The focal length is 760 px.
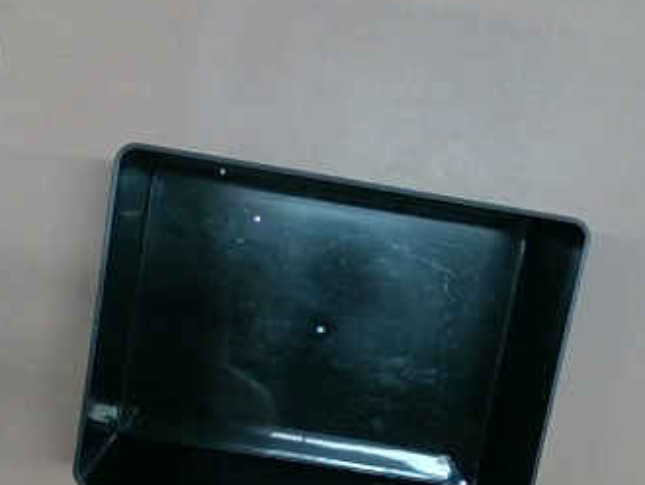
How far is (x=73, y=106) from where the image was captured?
0.598 m

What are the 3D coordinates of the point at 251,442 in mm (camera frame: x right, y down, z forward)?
(-59, 167, 616)

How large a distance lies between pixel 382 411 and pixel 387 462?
43 mm

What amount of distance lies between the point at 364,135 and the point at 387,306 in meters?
0.137

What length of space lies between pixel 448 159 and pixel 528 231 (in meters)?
0.085

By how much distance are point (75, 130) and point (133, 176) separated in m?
0.090

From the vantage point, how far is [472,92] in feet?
2.006

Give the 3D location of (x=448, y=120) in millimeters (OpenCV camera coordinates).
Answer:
(99, -95, 612)

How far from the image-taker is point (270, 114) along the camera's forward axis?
60.6 cm

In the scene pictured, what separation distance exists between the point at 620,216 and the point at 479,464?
0.231m

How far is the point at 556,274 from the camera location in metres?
0.563

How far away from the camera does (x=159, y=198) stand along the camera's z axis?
0.602 meters

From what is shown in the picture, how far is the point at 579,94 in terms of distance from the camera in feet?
2.018

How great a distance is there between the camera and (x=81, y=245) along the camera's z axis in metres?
0.605

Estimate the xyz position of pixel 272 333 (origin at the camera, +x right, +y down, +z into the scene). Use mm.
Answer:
(-41, 75, 613)

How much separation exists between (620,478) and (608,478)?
0.010 meters

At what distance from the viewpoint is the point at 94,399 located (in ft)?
1.808

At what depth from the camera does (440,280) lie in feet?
2.022
